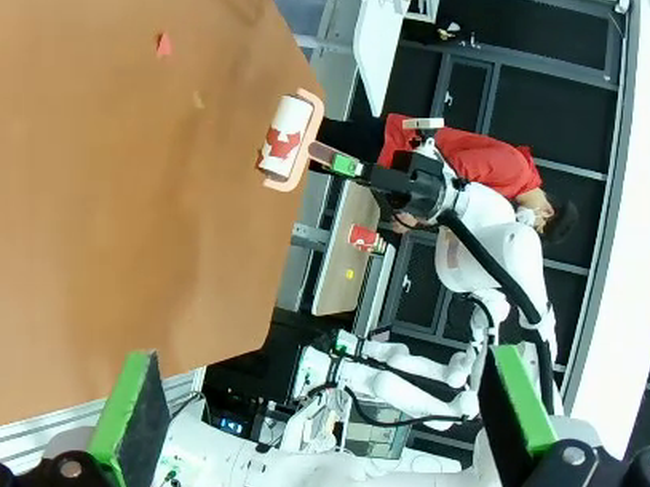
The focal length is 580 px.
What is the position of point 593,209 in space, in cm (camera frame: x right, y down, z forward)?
(177.0, -20.0, 354.0)

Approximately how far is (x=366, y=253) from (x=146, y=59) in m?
2.179

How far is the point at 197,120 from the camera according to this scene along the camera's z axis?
0.694m

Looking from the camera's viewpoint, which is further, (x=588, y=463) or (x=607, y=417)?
(x=607, y=417)

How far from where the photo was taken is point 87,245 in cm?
52.6

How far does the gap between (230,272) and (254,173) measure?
6.70 inches

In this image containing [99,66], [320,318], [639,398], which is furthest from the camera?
[639,398]

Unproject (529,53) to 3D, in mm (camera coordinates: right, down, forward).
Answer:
(1419, -1292, 3676)

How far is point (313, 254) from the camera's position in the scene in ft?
7.733

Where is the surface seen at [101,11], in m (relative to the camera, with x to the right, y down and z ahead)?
(-0.196, -0.201, 0.453)

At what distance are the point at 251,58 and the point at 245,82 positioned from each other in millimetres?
39

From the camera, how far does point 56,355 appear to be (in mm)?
514

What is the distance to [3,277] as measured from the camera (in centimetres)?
41.6

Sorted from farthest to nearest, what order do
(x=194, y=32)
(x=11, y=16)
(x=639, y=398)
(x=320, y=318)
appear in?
(x=639, y=398)
(x=320, y=318)
(x=194, y=32)
(x=11, y=16)

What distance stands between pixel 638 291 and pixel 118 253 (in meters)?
3.385

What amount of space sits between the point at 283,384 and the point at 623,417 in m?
2.525

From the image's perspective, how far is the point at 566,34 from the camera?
3630 mm

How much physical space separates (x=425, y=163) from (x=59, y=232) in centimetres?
51.9

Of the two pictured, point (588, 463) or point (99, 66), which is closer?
point (588, 463)

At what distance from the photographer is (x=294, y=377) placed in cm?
181.2

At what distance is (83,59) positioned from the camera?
17.71 inches

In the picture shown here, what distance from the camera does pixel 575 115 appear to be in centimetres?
359.1

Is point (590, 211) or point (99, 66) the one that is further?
point (590, 211)
